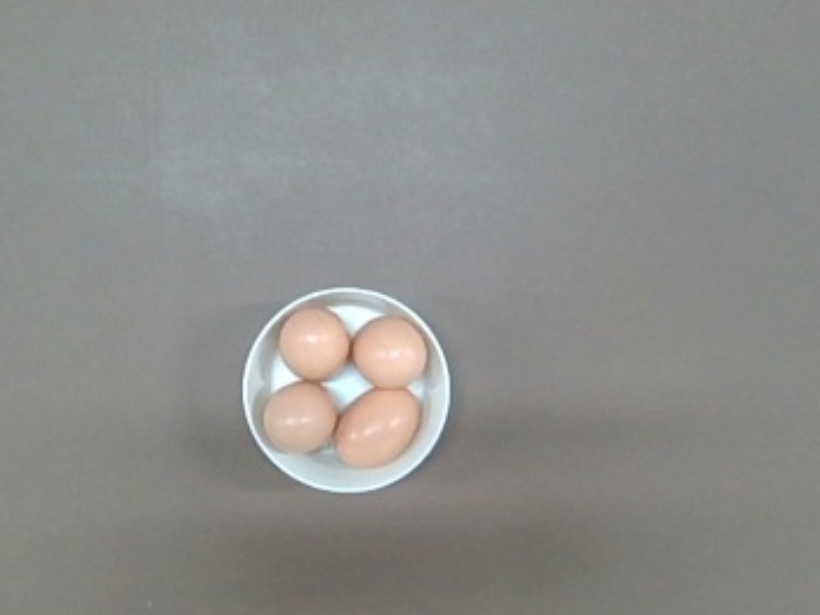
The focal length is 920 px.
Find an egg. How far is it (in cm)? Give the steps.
Location: (375, 430)
Edges: (338, 428), (415, 428)
Span in pixels = 415 - 338 = 77 px
Actual span: about 4.5 cm
Distance = focal length * actual span / span in pixels = 920 * 4.5 / 77 = 53.8 cm
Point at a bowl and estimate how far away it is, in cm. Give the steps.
Location: (354, 305)
Edges: (243, 391), (448, 391)
Span in pixels = 448 - 243 = 205 px
Actual span: about 12.0 cm
Distance = focal length * actual span / span in pixels = 920 * 12.0 / 205 = 53.9 cm
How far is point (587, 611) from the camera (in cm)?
58.4
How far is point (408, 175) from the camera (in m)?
0.554
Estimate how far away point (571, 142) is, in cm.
55.1
